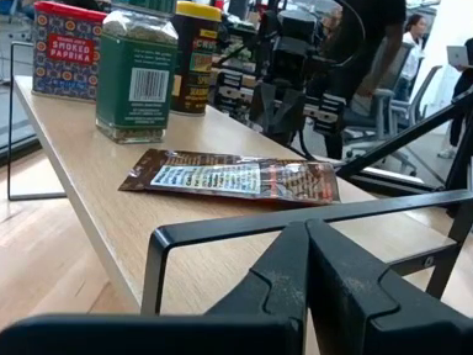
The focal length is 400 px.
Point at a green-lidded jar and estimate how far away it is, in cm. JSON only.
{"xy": [138, 33], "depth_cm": 27.1}
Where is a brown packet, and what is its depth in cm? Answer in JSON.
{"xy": [169, 170], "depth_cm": 24.1}
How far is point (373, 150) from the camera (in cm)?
77.3
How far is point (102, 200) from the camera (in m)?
0.202
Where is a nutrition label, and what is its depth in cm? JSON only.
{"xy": [205, 176], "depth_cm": 23.7}
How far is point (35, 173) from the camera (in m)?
0.543
